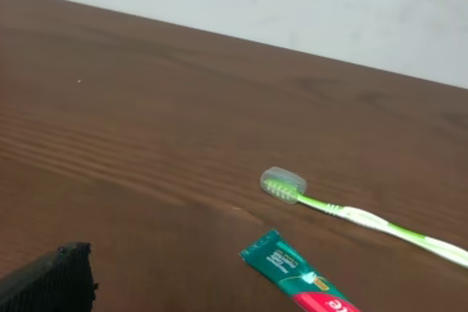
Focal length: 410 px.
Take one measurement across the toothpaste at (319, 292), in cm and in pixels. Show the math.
True size ≈ 2.2 cm
Opposite edges: (304, 309), (329, 283)
Size in the image = √((329 - 304)² + (309 - 283)²) = 36 px
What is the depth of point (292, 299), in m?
0.272
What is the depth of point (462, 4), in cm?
55.6
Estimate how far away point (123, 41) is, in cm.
56.0
